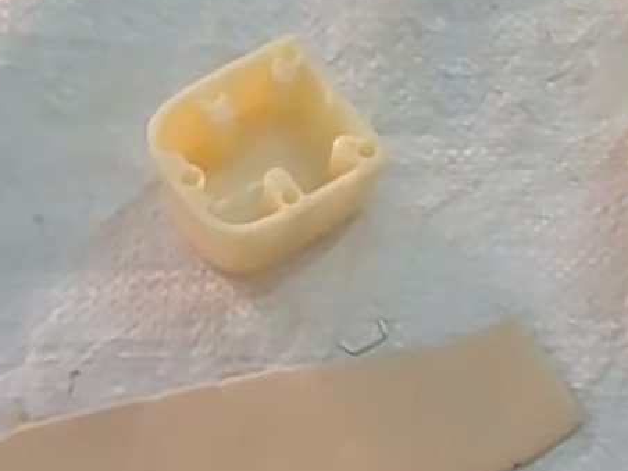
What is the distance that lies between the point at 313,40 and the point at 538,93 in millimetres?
74

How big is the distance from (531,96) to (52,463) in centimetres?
17.8

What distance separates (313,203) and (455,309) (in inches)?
2.07

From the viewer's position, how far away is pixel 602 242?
30.8 cm

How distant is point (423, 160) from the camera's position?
12.63 inches

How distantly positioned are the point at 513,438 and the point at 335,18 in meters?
0.145

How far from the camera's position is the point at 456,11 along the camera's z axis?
0.332 meters

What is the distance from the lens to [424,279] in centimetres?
30.6

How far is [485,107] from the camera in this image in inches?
12.78

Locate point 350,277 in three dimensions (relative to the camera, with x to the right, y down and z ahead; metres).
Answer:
(0.011, 0.012, 0.309)

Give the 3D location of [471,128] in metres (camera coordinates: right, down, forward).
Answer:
(0.049, -0.033, 0.323)

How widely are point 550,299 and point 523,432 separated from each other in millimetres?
40

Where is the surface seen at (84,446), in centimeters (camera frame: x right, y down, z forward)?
(-6.3, 5.8, 29.4)

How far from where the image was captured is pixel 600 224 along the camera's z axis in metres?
0.310

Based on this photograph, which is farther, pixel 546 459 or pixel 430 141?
pixel 430 141

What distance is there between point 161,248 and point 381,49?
0.093 meters

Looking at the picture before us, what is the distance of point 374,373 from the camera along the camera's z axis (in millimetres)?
295

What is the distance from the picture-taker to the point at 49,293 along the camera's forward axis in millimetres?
314

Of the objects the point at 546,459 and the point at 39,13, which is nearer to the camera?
the point at 546,459

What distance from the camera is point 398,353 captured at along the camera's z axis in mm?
298
